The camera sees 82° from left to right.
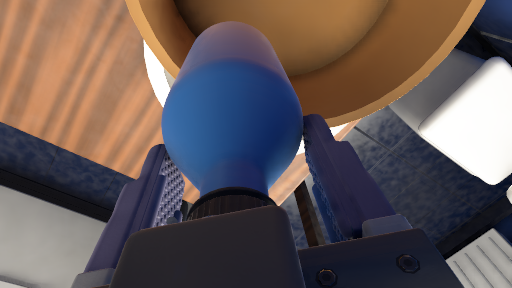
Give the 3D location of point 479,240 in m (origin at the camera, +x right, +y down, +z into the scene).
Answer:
(1.370, 0.591, 1.809)

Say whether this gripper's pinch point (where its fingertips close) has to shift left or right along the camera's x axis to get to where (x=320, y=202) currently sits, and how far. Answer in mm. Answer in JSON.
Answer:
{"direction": "right", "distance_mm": 37}

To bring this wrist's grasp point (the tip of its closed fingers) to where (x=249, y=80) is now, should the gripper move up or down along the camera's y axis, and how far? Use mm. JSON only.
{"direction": "up", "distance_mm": 30}

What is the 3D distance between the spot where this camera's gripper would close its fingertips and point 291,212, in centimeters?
175.9

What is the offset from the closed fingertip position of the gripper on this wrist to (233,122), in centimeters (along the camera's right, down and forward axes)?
(0.0, -1.2, -4.8)

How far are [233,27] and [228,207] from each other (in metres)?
0.15

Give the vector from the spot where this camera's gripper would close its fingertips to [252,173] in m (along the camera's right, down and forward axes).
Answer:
(0.007, 0.006, -0.060)

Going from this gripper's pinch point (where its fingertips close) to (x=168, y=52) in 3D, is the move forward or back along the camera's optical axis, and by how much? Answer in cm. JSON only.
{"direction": "forward", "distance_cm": 11.6}

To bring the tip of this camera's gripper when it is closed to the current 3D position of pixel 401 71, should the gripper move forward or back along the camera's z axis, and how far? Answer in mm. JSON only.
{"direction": "forward", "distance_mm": 156}

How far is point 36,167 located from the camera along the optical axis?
154.3 cm

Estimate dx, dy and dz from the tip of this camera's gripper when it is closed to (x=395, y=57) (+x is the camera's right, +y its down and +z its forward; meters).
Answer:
(0.168, -0.103, 0.179)

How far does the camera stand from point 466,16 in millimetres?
269

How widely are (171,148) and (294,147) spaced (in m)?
0.06

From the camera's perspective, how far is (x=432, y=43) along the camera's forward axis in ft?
0.97

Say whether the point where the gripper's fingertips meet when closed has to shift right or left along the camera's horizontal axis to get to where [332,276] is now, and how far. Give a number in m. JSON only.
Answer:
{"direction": "right", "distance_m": 0.025}

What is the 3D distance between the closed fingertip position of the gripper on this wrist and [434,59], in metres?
0.24

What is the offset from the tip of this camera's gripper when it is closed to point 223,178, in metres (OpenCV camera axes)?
(-0.002, 0.007, -0.064)

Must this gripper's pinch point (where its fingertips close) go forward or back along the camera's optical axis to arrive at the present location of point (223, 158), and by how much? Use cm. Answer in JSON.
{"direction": "back", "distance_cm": 5.6}

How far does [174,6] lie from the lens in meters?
0.38

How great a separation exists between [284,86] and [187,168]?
0.06 m
